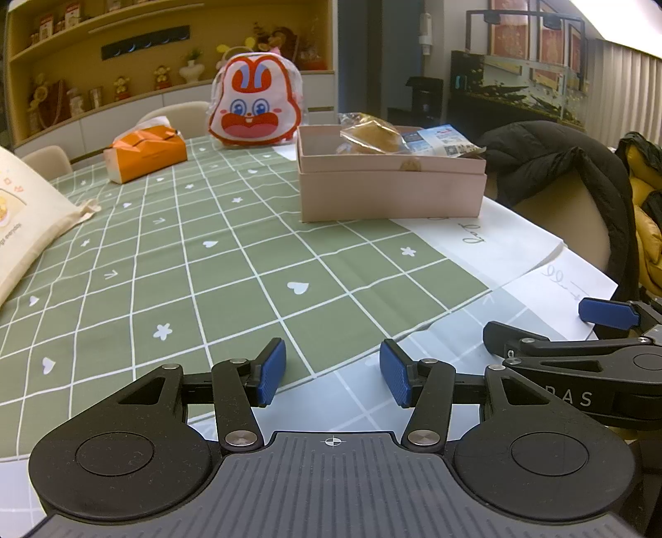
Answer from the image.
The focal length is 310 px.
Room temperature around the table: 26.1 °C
Q1. Checking: how far is the spot at [232, 29] from my camera right now?
A1. Approximately 119.4 centimetres.

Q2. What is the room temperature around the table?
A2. 26.1 °C

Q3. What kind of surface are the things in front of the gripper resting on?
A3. They are on a table covered with a checked cloth that has small hearts and flowers on it.

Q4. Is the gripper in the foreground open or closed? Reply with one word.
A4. Open

Q5. What depth does the camera see the orange tissue box @ [145, 153] at?
A5. Approximately 46.7 centimetres.

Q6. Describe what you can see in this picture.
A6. A dark gripper with blue-tipped jaws faces a table with a green and white checked cover, and part of another gripper shows at the right. On the table are a pink box with packets on top, a bag with a cartoon face, an orange package and a pale cloth bag. Behind it are chairs, dark and yellow coats, a fish tank and shelves with small ornaments.

